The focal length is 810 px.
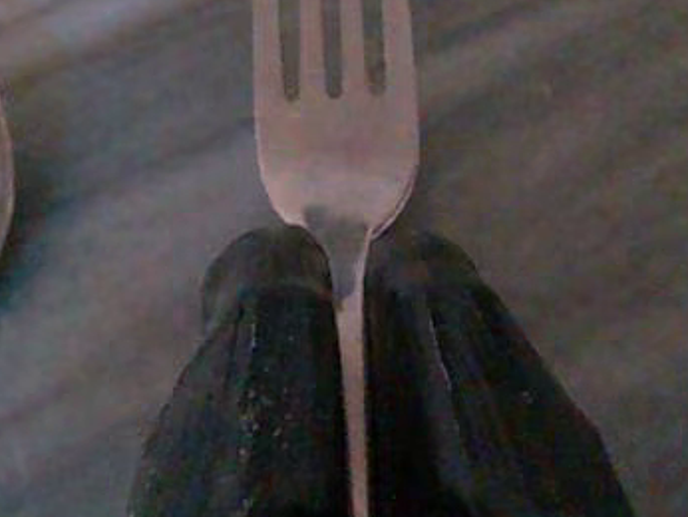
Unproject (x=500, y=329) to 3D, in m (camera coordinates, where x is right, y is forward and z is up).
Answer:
(0.014, 0.074, -0.006)

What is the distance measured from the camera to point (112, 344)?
105 mm

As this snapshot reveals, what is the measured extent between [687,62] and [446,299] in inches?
2.95

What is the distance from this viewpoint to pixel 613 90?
0.407 ft

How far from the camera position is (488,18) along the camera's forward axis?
13.4 cm

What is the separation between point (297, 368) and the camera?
0.069 meters

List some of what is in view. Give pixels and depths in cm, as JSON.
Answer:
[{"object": "fork", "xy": [339, 154], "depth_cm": 11.9}]

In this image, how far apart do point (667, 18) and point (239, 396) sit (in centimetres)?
10.2

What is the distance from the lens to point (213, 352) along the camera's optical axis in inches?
2.92

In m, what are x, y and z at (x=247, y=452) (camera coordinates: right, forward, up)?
(-0.007, 0.062, -0.015)

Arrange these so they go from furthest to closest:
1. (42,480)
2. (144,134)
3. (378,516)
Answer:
(144,134)
(42,480)
(378,516)

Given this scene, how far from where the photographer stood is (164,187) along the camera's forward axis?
0.388 feet

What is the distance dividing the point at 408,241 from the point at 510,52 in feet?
0.164

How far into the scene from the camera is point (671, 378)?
0.100m

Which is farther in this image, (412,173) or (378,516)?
(412,173)

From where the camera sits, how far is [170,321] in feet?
0.346

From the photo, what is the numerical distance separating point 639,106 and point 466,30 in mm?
30

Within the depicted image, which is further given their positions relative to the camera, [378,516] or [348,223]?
[348,223]
